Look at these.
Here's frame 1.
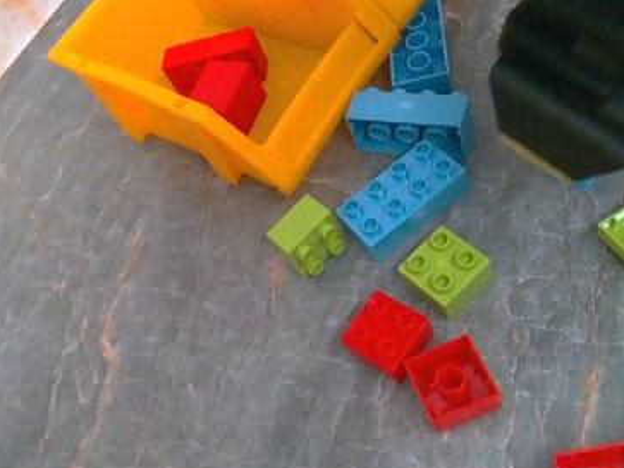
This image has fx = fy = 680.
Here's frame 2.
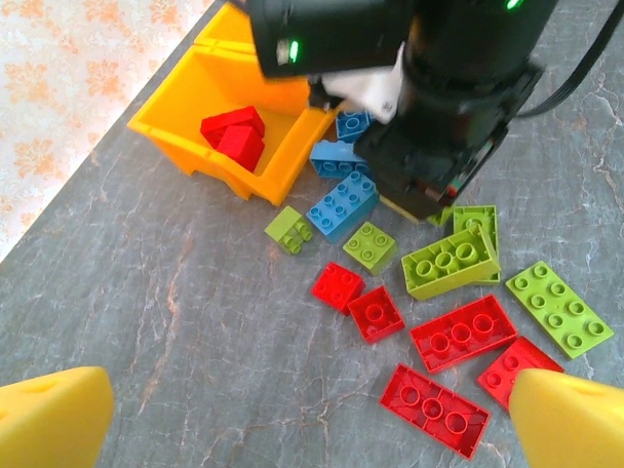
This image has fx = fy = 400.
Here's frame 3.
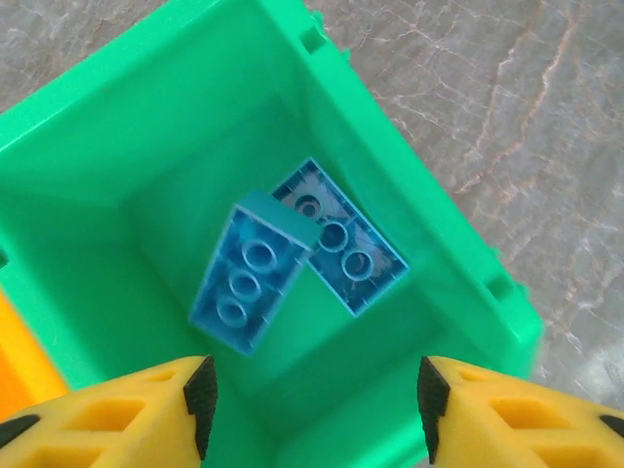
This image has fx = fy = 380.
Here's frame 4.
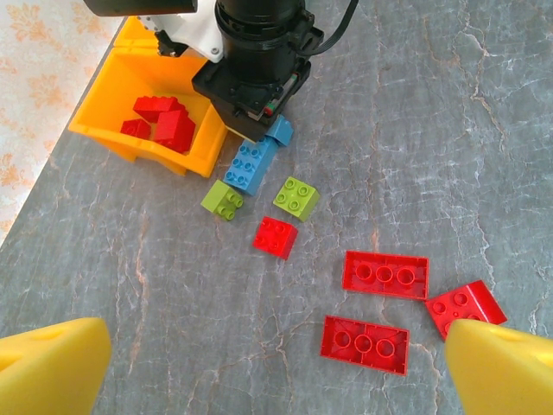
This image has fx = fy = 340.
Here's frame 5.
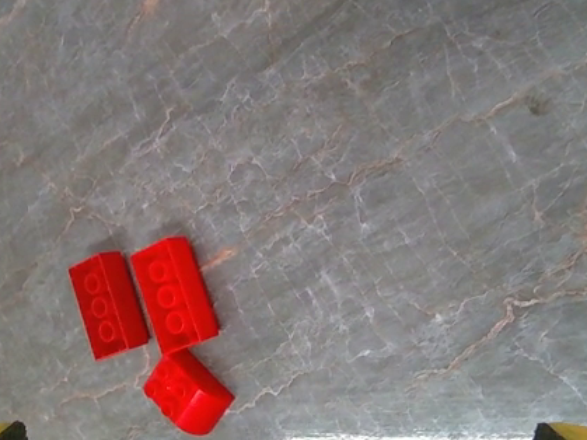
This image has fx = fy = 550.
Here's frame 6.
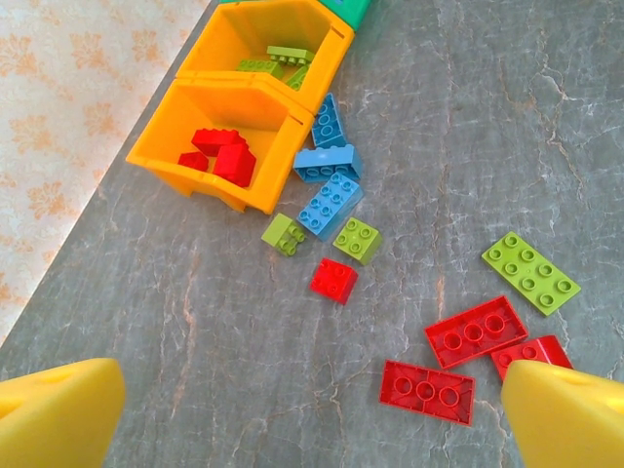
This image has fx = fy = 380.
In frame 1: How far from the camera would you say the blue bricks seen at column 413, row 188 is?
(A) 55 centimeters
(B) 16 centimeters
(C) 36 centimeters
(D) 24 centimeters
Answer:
C
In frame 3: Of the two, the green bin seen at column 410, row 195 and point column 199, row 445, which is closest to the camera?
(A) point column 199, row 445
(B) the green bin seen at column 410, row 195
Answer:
A
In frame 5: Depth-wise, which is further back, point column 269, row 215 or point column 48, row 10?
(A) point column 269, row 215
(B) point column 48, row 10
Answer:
B
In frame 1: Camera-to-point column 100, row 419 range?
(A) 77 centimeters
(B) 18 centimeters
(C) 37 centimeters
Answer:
C
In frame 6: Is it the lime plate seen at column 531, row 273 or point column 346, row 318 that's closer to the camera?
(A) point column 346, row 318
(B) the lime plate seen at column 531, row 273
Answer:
B
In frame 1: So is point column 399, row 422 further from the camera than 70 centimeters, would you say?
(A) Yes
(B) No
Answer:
B
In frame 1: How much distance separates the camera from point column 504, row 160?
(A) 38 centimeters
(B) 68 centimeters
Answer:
A
